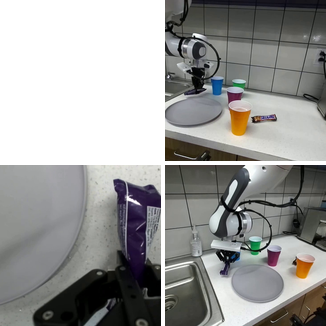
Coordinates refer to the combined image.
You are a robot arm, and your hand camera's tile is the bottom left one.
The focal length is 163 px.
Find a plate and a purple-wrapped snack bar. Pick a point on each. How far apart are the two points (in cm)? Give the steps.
Plate: pixel (23, 210), depth ≈ 16.5 cm
Purple-wrapped snack bar: pixel (135, 216), depth ≈ 12.6 cm
Offset in the image plane ≈ 10.5 cm
Depth offset = 16.5 − 12.6 = 3.9 cm
Straight-line distance = √(offset in the image plane² + depth offset²) = √(10.5² + 3.9²) = 11.2 cm
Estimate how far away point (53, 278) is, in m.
0.196
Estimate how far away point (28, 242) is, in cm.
17.4
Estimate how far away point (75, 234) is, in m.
0.169
